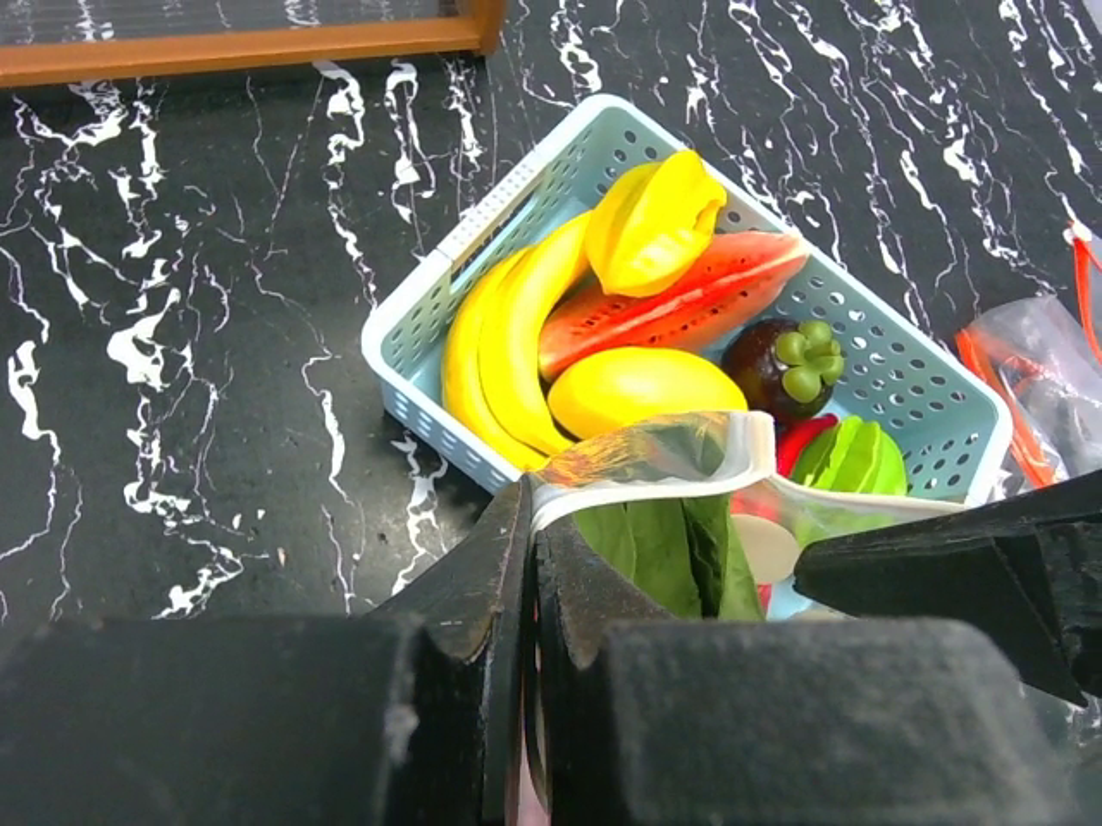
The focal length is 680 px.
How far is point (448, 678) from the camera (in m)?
0.042
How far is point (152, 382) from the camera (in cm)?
35.0
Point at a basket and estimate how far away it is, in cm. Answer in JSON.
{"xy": [901, 382], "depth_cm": 39.5}
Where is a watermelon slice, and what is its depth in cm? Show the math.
Position in the image: (744, 271)
Edge pixels: (539, 358), (809, 254)
Span in the image = √((809 - 539)² + (358 - 254)²) = 289 px
Physical span ≈ 14.9 cm
Distance from the camera = focal length · physical span / span in the image = 680 · 14.9 / 289 = 35.1 cm
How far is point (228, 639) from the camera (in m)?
0.032
